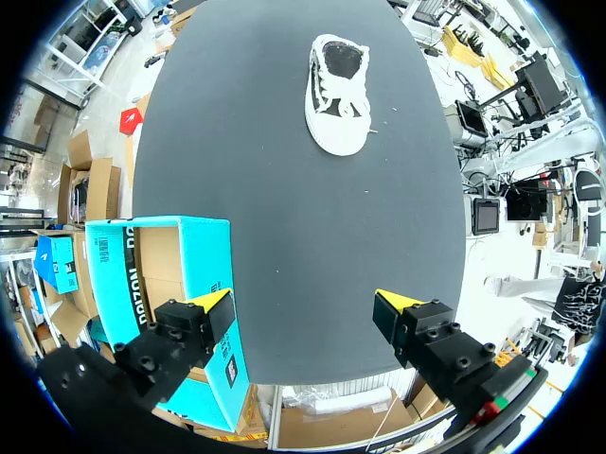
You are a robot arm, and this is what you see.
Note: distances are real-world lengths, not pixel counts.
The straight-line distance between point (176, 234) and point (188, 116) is 9.1in.
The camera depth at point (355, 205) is 12.4in.
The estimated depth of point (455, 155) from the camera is 12.6in.
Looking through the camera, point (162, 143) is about 12.1in away.
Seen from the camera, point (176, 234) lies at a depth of 12.1in.
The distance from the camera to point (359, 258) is 12.5in.
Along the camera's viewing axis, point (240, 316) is 12.3in out.
